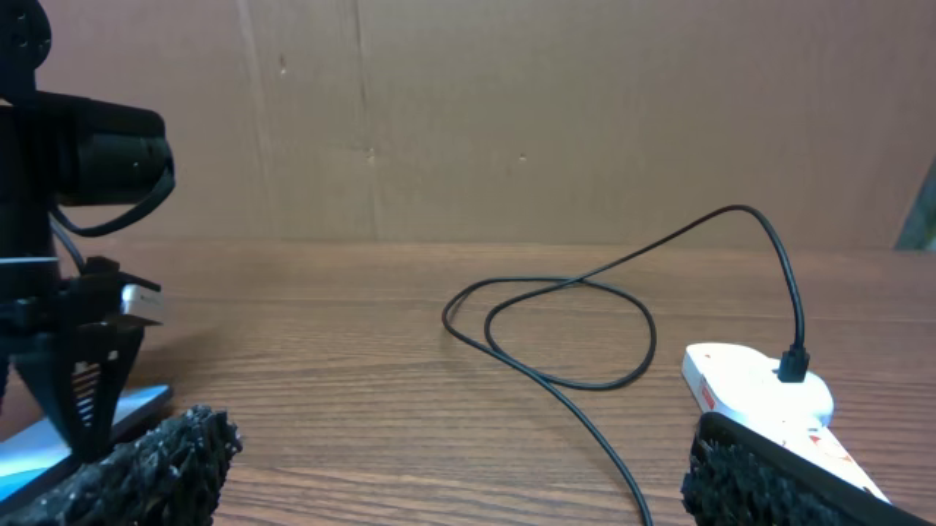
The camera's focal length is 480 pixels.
> Need depth of the black plug from the camera. (Unit: cm) Format: JSON
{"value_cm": 29.2}
> Which way should I jog the tool to line it up with the black plug, left or right? Format: JSON
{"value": "right"}
